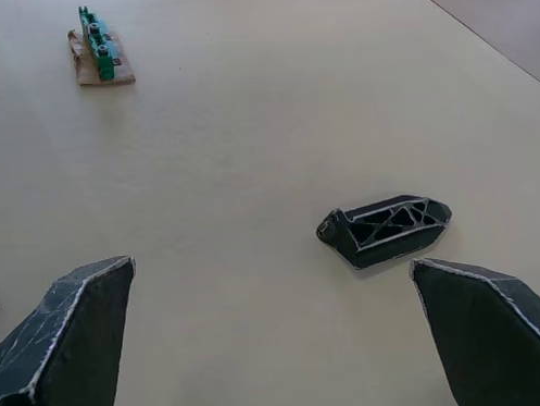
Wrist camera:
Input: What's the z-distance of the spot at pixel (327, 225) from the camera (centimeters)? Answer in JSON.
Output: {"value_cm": 18.4}
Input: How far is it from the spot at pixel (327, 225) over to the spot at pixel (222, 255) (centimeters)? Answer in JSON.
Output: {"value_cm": 4.7}
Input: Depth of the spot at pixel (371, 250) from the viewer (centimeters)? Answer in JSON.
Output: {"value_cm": 17.9}
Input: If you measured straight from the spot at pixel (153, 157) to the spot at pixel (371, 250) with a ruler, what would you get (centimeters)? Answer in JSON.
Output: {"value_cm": 10.8}
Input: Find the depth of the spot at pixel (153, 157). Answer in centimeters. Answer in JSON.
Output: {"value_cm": 20.1}
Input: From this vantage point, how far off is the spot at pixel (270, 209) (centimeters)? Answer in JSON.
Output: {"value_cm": 19.4}
